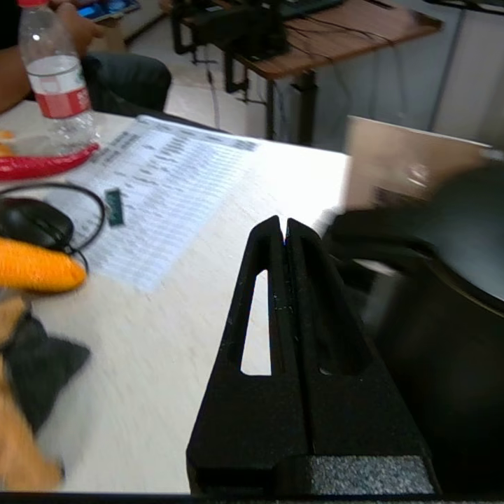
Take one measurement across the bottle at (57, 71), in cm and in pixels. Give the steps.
True span ~ 6.2 cm
Opposite edges: (30, 80), (80, 65)
Apparent span = sqrt((80 - 30)**2 + (80 - 65)**2) = 52 px
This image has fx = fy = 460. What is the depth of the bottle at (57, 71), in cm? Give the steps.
Depth = focal length * true span / apparent span = 460 * 6.2 / 52 = 54.8 cm
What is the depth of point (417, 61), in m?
1.58
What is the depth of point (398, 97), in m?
1.69
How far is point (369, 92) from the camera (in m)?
1.69
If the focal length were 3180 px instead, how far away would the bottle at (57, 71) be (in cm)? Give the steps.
Depth = focal length * true span / apparent span = 3180 * 6.2 / 52 = 379.2 cm
